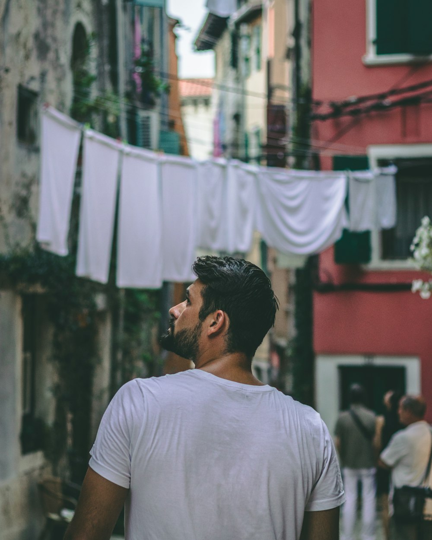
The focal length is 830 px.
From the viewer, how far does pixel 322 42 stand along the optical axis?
44.1 ft

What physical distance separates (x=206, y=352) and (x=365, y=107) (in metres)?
11.6

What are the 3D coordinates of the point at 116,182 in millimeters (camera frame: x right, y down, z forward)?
(-1178, -1040, 9820)

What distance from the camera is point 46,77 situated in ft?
33.8

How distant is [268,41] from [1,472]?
1637cm

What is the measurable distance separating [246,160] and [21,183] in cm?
654

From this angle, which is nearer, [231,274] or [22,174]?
[231,274]

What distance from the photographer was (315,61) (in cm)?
1345

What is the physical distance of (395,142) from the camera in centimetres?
1313

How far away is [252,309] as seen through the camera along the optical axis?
2180 mm

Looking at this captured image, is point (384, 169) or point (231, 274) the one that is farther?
point (384, 169)

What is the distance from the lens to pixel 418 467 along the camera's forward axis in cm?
714

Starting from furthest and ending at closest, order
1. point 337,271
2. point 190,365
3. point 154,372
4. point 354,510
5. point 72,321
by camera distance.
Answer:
point 190,365
point 154,372
point 337,271
point 72,321
point 354,510

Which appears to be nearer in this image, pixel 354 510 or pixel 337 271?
pixel 354 510

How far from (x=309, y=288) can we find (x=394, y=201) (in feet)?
7.99

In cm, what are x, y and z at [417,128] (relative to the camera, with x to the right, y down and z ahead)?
(318, -222, 1309)

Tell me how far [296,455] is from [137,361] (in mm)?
13615

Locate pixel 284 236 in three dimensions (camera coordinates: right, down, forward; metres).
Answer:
(0.95, -0.46, 11.50)

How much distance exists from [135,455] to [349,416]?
7.23 meters

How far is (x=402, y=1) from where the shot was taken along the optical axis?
515 inches

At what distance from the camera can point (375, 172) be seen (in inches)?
459

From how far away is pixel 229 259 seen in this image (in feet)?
7.36

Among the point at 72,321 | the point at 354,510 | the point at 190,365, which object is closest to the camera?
the point at 354,510
